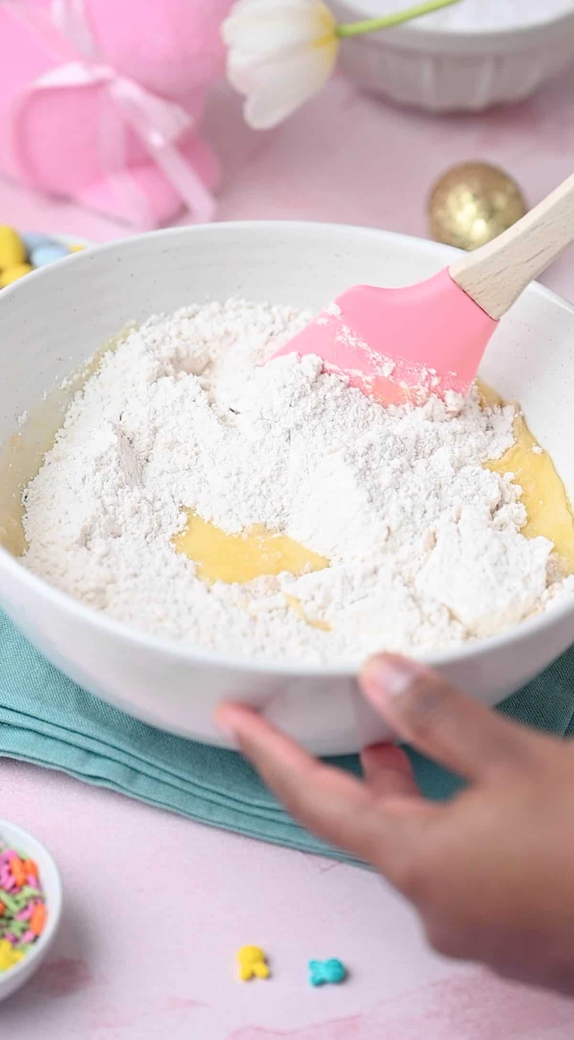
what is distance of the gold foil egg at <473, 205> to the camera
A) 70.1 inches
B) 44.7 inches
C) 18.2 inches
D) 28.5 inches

D) 28.5 inches

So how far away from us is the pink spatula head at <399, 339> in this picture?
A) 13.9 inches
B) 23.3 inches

B) 23.3 inches

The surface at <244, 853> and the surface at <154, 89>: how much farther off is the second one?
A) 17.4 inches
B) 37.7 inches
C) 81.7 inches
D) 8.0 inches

D) 8.0 inches

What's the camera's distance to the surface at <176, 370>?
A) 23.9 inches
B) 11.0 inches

A) 23.9 inches

